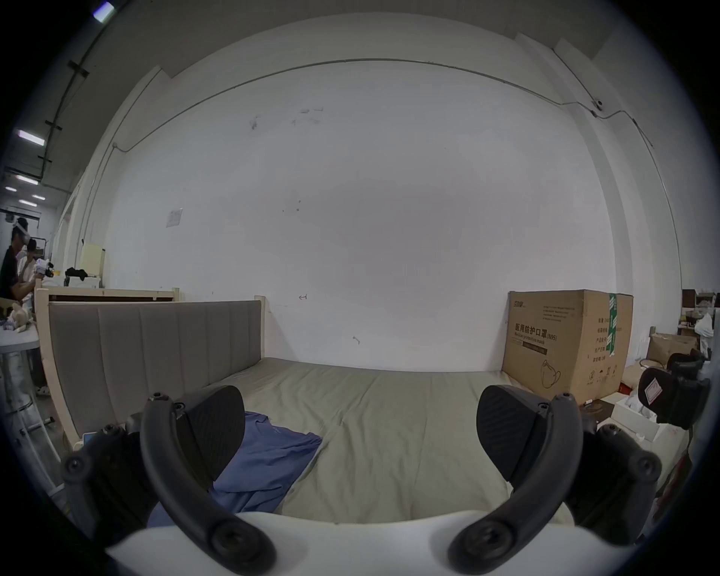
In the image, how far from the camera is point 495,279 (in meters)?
1.14

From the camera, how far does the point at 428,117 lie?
120.6 cm

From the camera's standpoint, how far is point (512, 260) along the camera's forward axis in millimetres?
1128

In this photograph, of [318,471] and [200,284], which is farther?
[200,284]

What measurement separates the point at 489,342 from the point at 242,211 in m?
1.86

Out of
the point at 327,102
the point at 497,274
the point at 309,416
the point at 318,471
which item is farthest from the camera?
the point at 327,102

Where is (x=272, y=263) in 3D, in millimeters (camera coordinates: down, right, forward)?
(-159, -554, 1266)

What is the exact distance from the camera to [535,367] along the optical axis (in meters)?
0.77

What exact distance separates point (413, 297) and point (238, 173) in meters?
1.57

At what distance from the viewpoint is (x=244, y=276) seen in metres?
1.28

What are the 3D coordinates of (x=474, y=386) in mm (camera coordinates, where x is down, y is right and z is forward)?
(487, 570, 901)

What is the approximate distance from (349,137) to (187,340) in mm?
1524

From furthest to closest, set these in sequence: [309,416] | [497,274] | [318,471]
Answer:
[497,274] → [309,416] → [318,471]

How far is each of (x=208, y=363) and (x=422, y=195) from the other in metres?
1.44

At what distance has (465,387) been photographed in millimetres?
886

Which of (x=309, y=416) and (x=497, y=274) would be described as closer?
(x=309, y=416)

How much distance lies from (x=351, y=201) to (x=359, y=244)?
0.28m

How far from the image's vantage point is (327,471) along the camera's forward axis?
0.38 meters

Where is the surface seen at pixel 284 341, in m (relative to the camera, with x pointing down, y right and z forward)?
(0.322, -0.470, 1.242)

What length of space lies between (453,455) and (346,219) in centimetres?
123.2

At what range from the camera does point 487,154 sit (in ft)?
3.79

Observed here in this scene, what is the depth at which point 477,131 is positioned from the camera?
116.4cm

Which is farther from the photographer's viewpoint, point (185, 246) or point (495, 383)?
point (185, 246)
